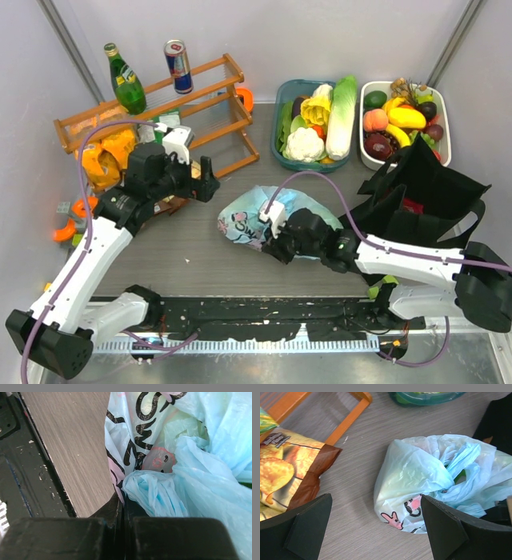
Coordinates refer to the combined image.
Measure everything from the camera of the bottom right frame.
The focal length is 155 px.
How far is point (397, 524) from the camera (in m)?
0.280
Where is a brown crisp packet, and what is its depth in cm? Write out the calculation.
Pixel: (281, 473)
Endpoints: (262, 502), (300, 435)
Size in pixels = sqrt((300 - 262)^2 + (502 - 435)^2) = 77 px
Physical size: about 14.2 cm
Distance from the camera = focal length * physical size / size in pixels = 155 * 14.2 / 77 = 28.6 cm
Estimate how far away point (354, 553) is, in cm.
35.5
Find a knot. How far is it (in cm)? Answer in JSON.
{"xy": [449, 485], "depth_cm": 28.0}
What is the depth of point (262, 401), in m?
0.211
